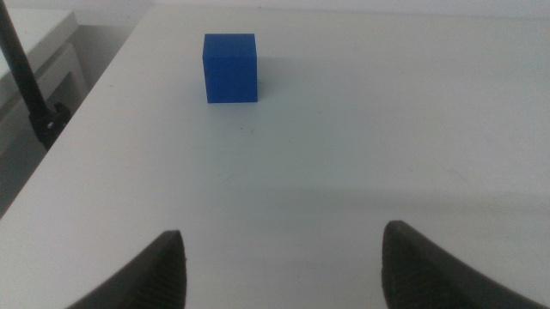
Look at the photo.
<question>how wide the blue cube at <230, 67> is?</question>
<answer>A grasp on the blue cube at <230, 67> requires a jaw opening of about 4.9 cm.</answer>
